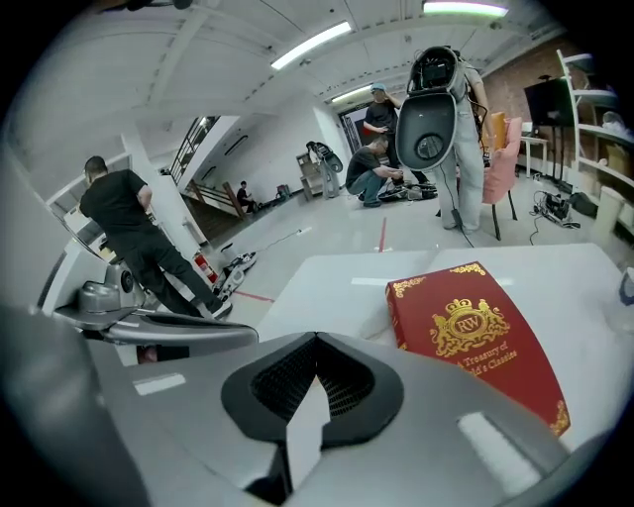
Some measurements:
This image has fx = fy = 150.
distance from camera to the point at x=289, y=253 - 62.8 inches
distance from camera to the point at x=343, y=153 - 163.3 inches
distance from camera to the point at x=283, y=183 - 167.6 inches
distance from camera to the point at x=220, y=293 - 50.9 inches
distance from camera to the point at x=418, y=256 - 12.4 inches
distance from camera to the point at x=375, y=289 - 11.5 inches
